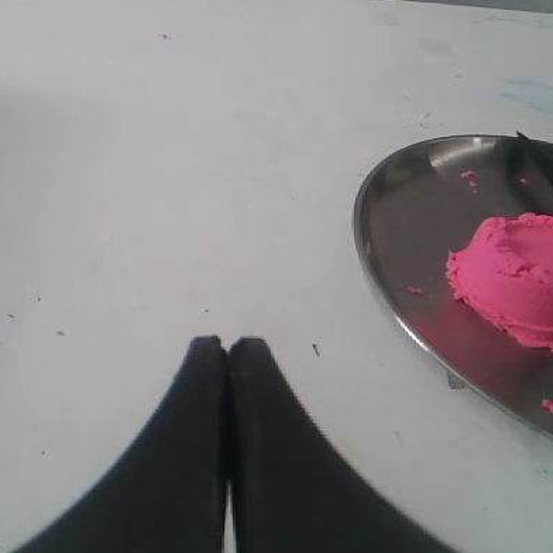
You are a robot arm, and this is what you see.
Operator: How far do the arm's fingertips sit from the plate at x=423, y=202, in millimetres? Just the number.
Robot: 334
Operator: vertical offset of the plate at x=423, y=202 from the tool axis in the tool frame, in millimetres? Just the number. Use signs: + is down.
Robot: 78
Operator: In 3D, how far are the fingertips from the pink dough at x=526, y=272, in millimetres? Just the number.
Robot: 261
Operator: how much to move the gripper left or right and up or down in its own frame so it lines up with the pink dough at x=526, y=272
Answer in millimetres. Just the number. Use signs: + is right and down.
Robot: 146, 78
